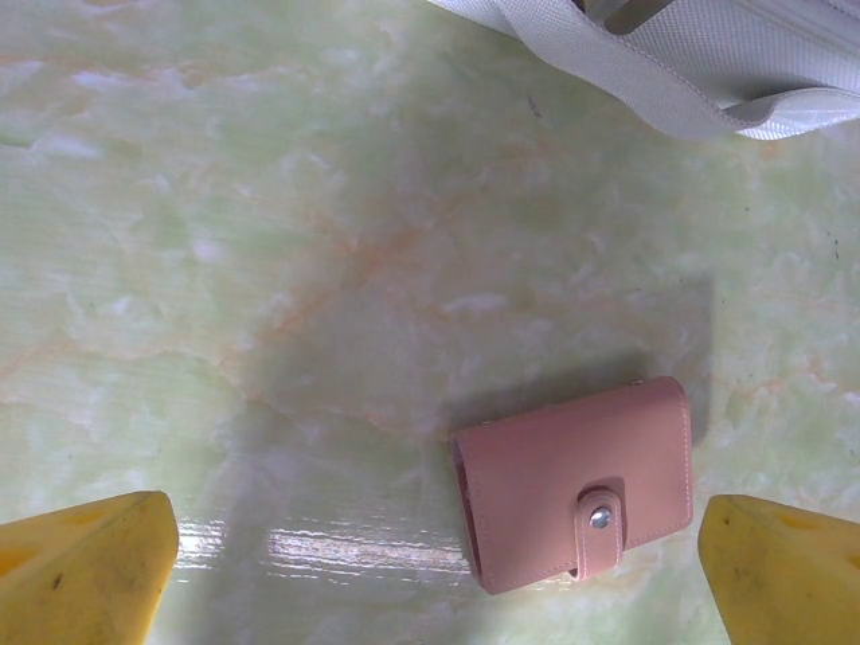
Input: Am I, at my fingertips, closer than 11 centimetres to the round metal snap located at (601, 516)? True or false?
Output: false
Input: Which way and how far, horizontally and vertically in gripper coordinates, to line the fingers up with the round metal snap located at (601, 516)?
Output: right 6.9 centimetres, down 10.6 centimetres
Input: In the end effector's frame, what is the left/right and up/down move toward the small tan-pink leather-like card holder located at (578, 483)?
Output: right 5.9 centimetres, down 9.4 centimetres
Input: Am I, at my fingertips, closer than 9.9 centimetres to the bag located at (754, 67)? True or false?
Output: false
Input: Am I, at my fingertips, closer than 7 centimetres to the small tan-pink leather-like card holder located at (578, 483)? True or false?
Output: false
